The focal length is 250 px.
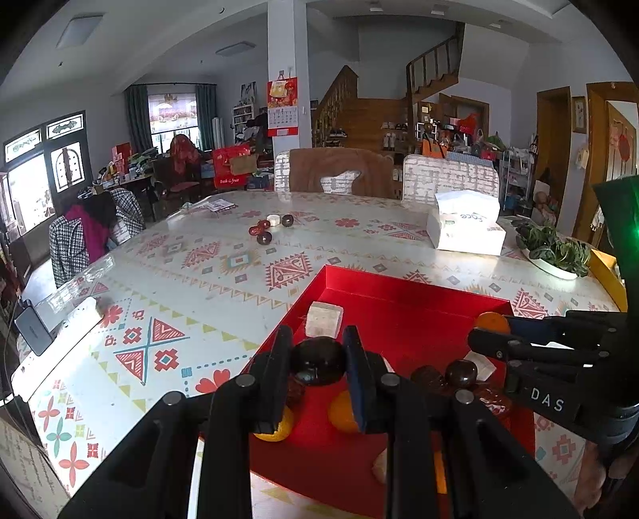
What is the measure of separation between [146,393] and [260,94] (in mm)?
6810

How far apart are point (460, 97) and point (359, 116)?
6.720ft

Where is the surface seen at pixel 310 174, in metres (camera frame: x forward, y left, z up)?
(0.898, 0.029, 0.364)

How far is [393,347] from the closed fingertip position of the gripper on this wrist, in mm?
128

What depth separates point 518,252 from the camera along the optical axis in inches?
15.22

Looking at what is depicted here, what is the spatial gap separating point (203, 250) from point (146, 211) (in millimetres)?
3579

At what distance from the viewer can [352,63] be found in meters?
3.596

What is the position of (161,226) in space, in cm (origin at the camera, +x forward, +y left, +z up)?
(57.8, 43.7, 12.0)

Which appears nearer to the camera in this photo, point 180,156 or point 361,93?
point 180,156

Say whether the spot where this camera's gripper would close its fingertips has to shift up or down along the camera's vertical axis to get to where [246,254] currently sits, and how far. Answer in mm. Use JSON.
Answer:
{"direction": "up", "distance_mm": 59}

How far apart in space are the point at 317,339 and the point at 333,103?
165.20 inches

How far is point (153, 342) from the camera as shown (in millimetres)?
233

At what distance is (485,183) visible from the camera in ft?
2.441

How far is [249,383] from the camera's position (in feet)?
0.241

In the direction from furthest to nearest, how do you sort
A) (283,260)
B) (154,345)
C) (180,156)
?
(180,156) > (283,260) > (154,345)

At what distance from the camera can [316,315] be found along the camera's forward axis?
227 mm

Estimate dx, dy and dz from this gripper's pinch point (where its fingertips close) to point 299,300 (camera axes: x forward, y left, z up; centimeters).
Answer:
(11.2, 1.8, 0.3)

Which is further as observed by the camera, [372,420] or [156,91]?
[156,91]

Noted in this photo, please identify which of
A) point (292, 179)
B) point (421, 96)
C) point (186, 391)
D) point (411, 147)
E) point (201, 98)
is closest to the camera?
point (186, 391)

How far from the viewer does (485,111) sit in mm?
3040

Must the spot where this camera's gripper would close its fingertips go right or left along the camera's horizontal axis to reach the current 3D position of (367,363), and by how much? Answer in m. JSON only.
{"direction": "right", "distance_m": 0.019}

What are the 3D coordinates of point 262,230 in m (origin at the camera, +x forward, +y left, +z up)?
(0.464, 0.108, 0.074)

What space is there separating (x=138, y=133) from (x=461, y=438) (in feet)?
20.186

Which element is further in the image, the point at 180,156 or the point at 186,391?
the point at 180,156

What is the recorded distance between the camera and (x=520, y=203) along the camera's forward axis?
2640 millimetres

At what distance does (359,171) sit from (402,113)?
347.3 cm

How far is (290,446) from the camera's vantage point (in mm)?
144
